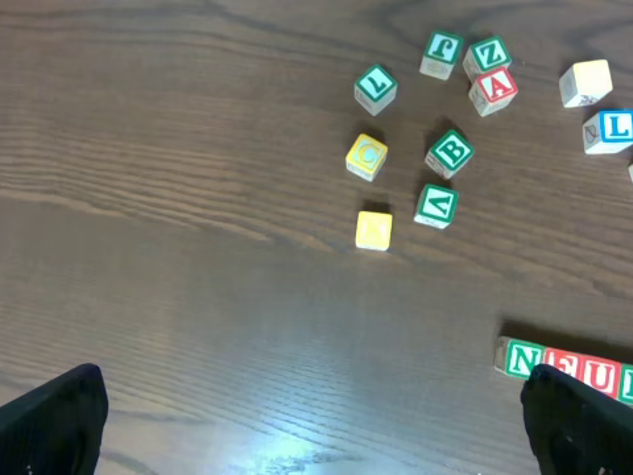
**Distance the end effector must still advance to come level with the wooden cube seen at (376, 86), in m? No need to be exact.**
0.36 meters more.

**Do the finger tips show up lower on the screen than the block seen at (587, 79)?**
Yes.

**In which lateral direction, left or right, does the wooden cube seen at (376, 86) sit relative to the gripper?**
I'm going with right.

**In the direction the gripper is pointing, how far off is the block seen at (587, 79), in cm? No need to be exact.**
It's 34 centimeters.

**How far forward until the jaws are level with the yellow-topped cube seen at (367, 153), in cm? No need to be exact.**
It's 32 centimeters.

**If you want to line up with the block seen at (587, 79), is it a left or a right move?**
Confirmed: right.

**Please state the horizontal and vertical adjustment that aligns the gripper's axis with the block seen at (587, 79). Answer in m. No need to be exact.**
Go 0.25 meters to the right and 0.03 meters up.

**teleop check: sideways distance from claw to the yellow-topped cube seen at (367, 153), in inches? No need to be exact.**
Just about 2 inches to the right.

